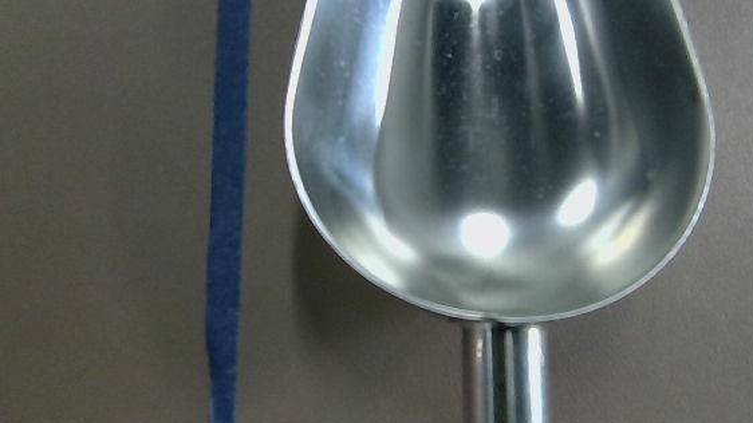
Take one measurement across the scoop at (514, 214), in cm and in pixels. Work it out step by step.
True size ~ 10.5 cm
Edge pixels: (308, 214), (698, 214)
Apparent size = 698 - 308 = 390 px
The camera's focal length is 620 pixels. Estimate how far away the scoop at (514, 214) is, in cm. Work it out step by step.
Distance = focal length * true size / apparent size = 620 * 10.5 / 390 = 16.7 cm
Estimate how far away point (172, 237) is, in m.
0.18
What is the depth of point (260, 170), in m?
0.18
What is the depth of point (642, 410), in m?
0.18
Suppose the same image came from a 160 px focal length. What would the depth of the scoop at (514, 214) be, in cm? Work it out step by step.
Distance = focal length * true size / apparent size = 160 * 10.5 / 390 = 4.3 cm
